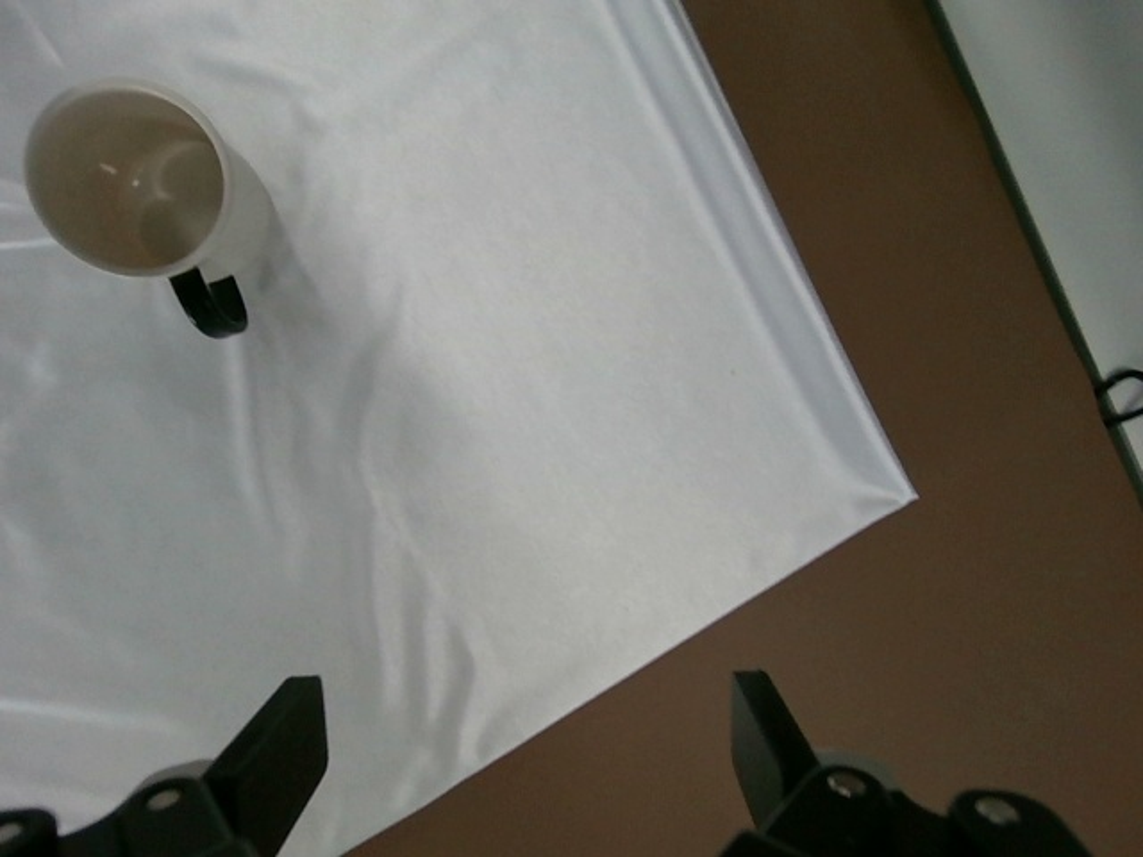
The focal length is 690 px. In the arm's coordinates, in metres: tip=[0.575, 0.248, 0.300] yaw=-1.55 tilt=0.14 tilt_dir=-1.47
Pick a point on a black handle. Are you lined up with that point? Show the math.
Black handle: pixel (211, 304)
Going straight down, the gripper lands at: (492, 474)
Offset right in the image: about -0.149 m
Offset up in the image: about 0.108 m
Image right, in the arm's axes = (cos(yaw), sin(yaw)) = (cos(-1.55), sin(-1.55)) = (0.021, -1.000)
Image up, in the arm's axes = (-sin(yaw), cos(yaw)) = (1.000, 0.021)
Move = offset right * image right + offset up * image up = -0.149 * (0.021, -1.000) + 0.108 * (1.000, 0.021) = (0.105, 0.151) m
Target = tip + move = (0.575, 0.248) + (0.105, 0.151) = (0.680, 0.399) m
Distance to move = sqrt(0.105^2 + 0.151^2) = 0.184 m
Lined up (within 0.02 m)? 0.184 >= 0.02, so no
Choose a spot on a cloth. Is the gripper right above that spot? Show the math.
Cloth: pixel (538, 411)
Going straight down, the gripper lands at: (492, 474)
Offset right in the image: about 0.032 m
Offset up in the image: about 0.041 m
Image right, in the arm's axes = (cos(yaw), sin(yaw)) = (cos(-1.55), sin(-1.55)) = (0.021, -1.000)
Image up, in the arm's axes = (-sin(yaw), cos(yaw)) = (1.000, 0.021)
Move = offset right * image right + offset up * image up = 0.032 * (0.021, -1.000) + 0.041 * (1.000, 0.021) = (0.042, -0.031) m
Target = tip + move = (0.575, 0.248) + (0.042, -0.031) = (0.617, 0.217) m
Distance to move = sqrt(0.042^2 + (-0.031)^2) = 0.052 m
Lined up (within 0.02 m)? 0.052 >= 0.02, so no
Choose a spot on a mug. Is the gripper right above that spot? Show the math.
Mug: pixel (136, 186)
Going straight down, the gripper lands at: (492, 474)
Offset right in the image: about -0.206 m
Offset up in the image: about 0.182 m
Image right, in the arm's axes = (cos(yaw), sin(yaw)) = (cos(-1.55), sin(-1.55)) = (0.021, -1.000)
Image up, in the arm's axes = (-sin(yaw), cos(yaw)) = (1.000, 0.021)
Move = offset right * image right + offset up * image up = -0.206 * (0.021, -1.000) + 0.182 * (1.000, 0.021) = (0.178, 0.210) m
Target = tip + move = (0.575, 0.248) + (0.178, 0.210) = (0.753, 0.458) m
Distance to move = sqrt(0.178^2 + 0.210^2) = 0.275 m
Lined up (within 0.02 m)? 0.275 >= 0.02, so no
